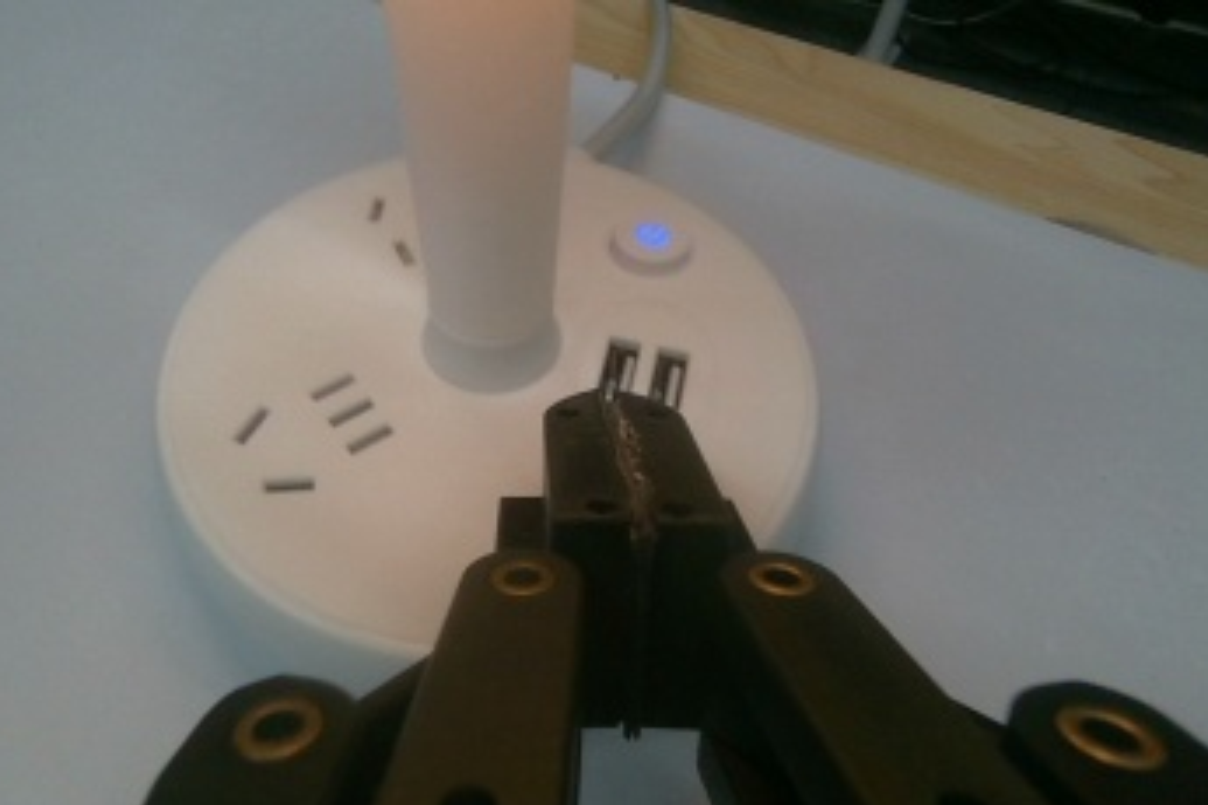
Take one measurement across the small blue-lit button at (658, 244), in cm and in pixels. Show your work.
Physical span ~ 1.5 cm
Edges: (614, 251), (687, 241)
Span in pixels = sqrt((687 - 614)**2 + (251 - 241)**2) = 74 px
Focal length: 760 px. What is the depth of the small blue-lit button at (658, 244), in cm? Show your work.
Distance = focal length * physical span / span in pixels = 760 * 1.5 / 74 = 15.4 cm
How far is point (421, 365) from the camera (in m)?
0.131
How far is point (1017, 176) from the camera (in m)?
0.259
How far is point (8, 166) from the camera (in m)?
0.207
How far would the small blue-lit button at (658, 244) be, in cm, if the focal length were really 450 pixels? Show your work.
Distance = focal length * physical span / span in pixels = 450 * 1.5 / 74 = 9.1 cm
